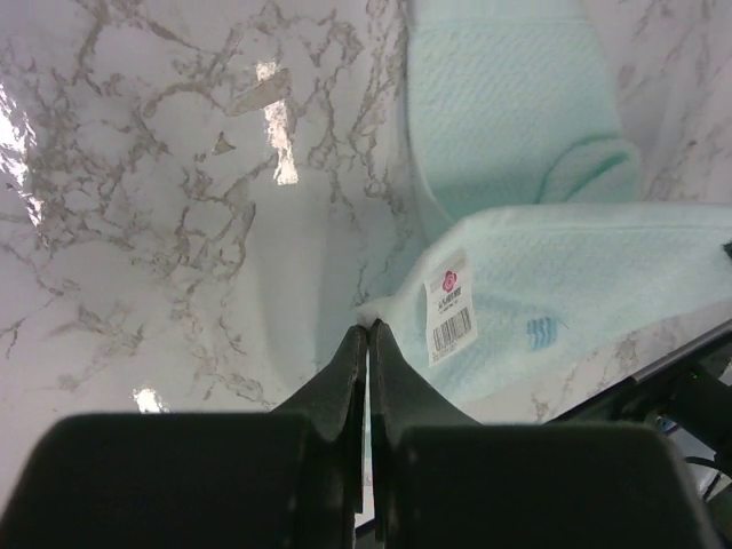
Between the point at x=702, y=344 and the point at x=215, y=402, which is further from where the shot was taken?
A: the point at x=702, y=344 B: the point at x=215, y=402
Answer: A
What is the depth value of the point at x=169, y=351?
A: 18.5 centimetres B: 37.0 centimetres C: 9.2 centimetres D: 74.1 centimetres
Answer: A
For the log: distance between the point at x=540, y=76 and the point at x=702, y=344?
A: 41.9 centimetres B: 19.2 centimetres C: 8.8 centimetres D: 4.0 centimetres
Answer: A
